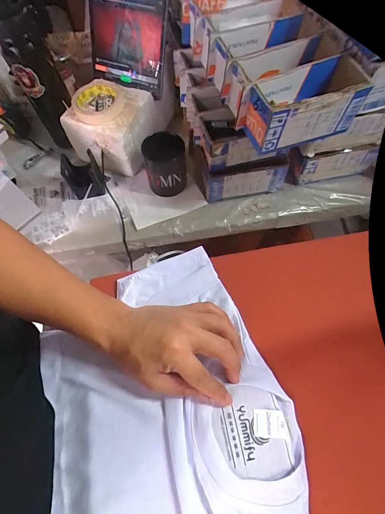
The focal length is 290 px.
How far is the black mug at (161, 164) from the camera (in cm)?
56.5
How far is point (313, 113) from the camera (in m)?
0.38
